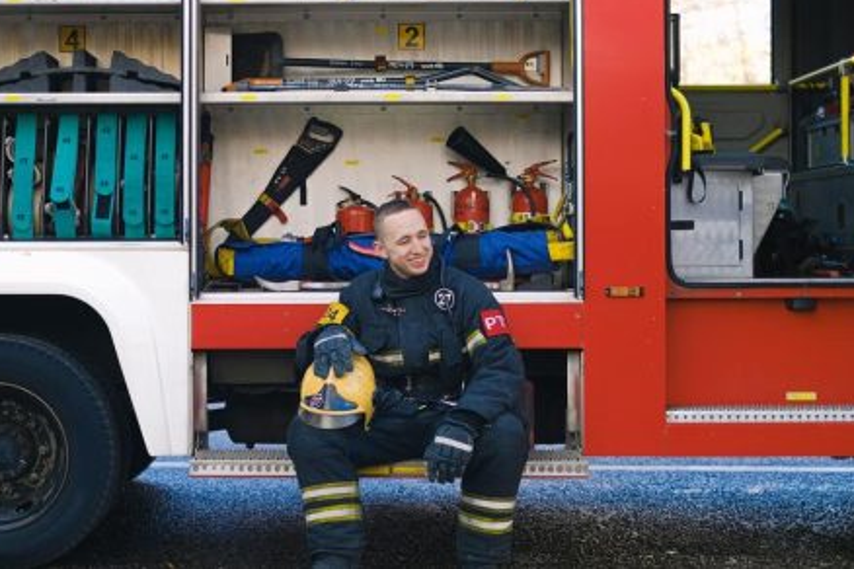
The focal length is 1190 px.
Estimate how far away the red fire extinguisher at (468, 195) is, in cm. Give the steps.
Opposite edges: (465, 161), (473, 231)
Actual size ~ 31.7 cm
Size in the image = sqrt((473 - 465)**2 + (231 - 161)**2) = 70 px
Depth = focal length * actual size / size in the image = 1190 * 31.7 / 70 = 538.9 cm
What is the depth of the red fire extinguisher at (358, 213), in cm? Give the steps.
Opposite edges: (347, 187), (347, 235)
Actual size ~ 21.1 cm
Size in the image = 235 - 187 = 48 px
Depth = focal length * actual size / size in the image = 1190 * 21.1 / 48 = 523.1 cm
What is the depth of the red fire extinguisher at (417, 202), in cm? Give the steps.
Opposite edges: (392, 176), (434, 218)
Actual size ~ 26.8 cm
Size in the image = sqrt((434 - 392)**2 + (218 - 176)**2) = 59 px
Depth = focal length * actual size / size in the image = 1190 * 26.8 / 59 = 540.5 cm
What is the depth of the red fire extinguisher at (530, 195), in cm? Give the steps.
Opposite edges: (534, 162), (534, 221)
Actual size ~ 26.6 cm
Size in the image = 221 - 162 = 59 px
Depth = focal length * actual size / size in the image = 1190 * 26.6 / 59 = 536.5 cm
